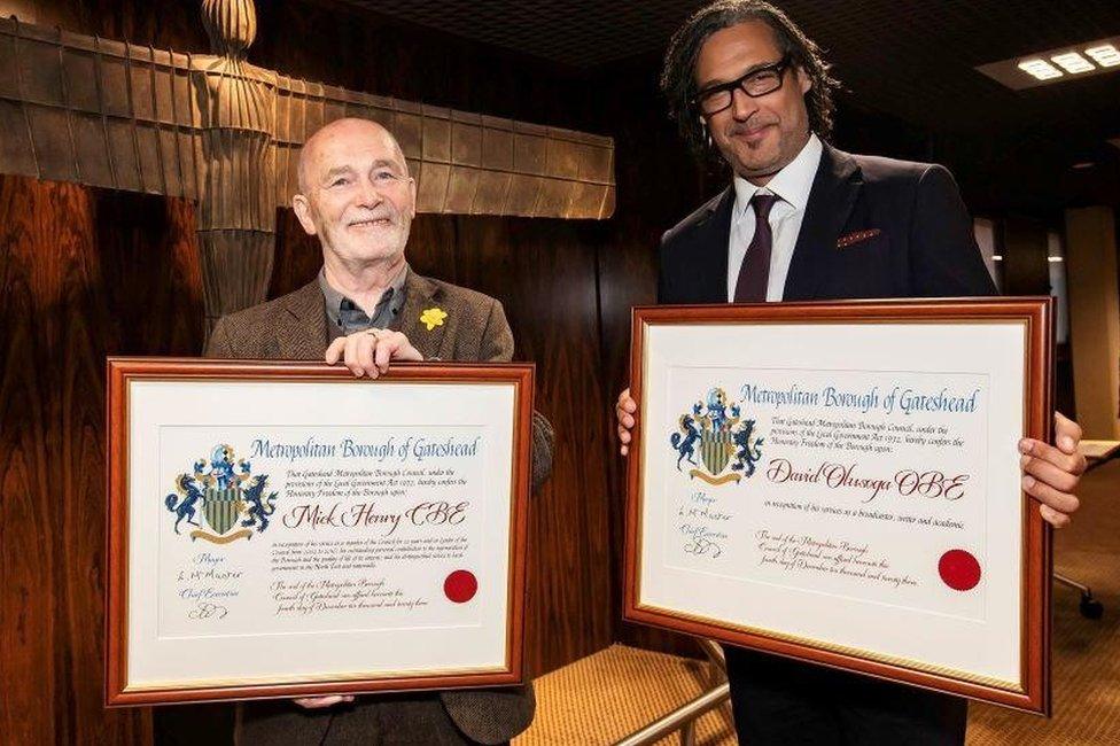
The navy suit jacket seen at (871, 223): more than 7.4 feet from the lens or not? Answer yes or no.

No.

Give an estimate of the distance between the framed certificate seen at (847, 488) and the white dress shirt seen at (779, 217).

Straight line: 1.4 feet.

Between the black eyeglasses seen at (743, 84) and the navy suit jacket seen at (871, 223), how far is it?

Close to 0.8 feet.

